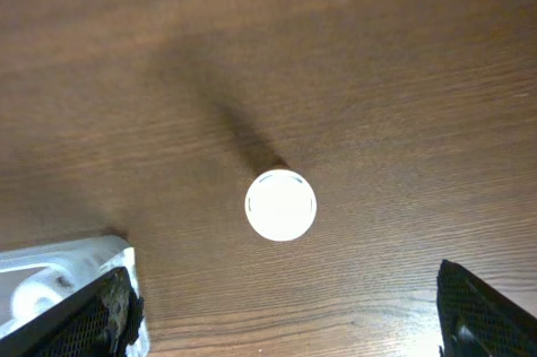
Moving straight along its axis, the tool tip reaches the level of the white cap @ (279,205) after 81 mm.
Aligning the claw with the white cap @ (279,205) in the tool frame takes 4 mm right and 26 mm down.
